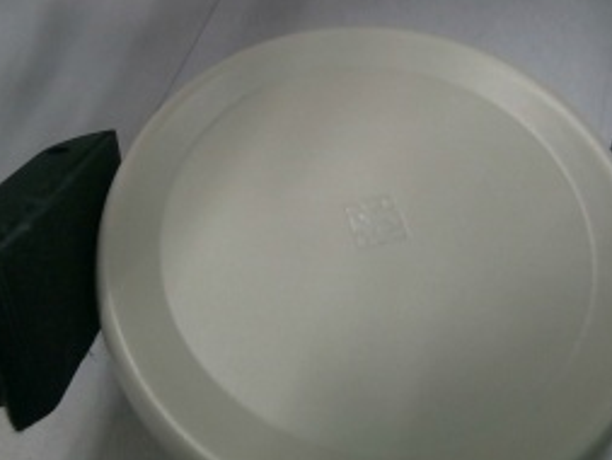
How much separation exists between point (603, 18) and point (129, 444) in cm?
13.3

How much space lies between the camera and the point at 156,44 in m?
0.12

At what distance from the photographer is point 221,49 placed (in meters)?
0.12

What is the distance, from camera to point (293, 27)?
119 millimetres

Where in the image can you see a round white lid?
(373,255)

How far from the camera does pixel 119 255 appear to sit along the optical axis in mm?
71

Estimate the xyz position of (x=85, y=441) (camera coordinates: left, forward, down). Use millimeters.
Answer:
(38, 95, 37)

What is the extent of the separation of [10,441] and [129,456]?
22 mm

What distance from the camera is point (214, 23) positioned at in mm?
121

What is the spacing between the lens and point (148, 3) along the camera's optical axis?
0.12 metres

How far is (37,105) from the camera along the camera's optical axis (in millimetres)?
117

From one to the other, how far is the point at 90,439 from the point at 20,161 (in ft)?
0.20

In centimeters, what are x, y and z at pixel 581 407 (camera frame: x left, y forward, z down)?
(-3.2, 6.0, 2.1)

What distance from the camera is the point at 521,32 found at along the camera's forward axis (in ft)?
0.38

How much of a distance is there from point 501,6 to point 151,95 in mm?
83
